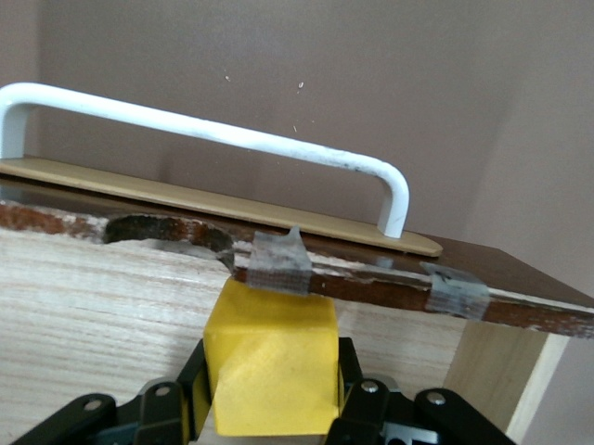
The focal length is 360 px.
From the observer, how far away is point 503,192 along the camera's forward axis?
0.305 meters

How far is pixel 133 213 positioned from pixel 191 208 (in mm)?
21

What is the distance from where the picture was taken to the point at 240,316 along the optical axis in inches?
5.53

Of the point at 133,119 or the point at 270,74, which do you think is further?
the point at 270,74

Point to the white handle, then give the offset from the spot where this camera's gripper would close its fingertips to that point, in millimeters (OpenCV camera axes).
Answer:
[231,134], offset (-14, -92, -33)

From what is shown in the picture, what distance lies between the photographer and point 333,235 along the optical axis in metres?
0.137

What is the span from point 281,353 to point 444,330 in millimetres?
110

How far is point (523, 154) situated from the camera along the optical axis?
0.970 ft

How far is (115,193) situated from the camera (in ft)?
0.416

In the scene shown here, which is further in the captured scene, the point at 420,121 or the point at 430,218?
the point at 430,218

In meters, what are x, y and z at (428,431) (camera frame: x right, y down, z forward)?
(0.036, 0.059, 0.100)

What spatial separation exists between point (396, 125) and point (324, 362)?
0.208 m

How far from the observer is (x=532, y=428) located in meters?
0.381

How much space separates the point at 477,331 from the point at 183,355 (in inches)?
6.29

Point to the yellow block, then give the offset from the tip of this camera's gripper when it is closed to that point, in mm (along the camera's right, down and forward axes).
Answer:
[269,367], offset (-1, -4, -26)

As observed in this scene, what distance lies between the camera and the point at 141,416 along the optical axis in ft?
0.332

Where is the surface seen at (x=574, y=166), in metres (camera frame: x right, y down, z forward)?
(0.232, -0.049, 0.301)

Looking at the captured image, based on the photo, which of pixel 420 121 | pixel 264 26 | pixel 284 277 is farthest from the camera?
pixel 420 121

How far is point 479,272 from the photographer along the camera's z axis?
0.141 metres
